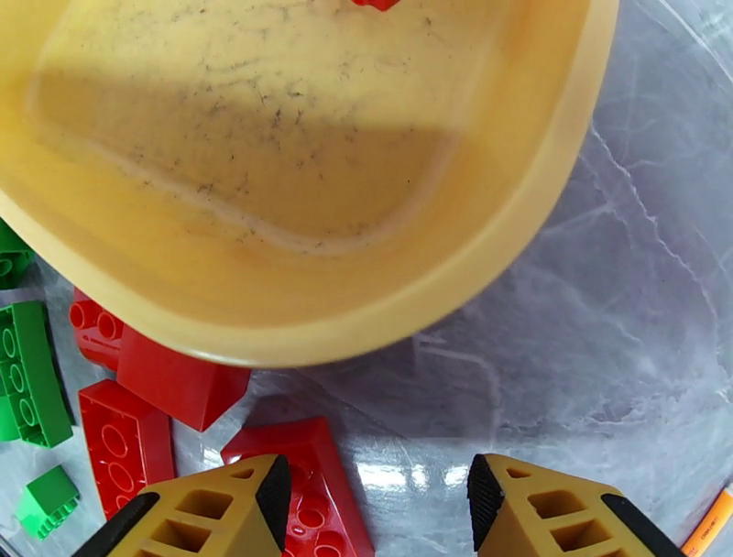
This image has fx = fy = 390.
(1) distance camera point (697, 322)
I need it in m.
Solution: 0.108 meters
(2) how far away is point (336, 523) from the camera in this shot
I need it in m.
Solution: 0.108 meters
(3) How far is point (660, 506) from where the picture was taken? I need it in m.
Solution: 0.113 meters
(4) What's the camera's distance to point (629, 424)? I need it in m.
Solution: 0.112 meters
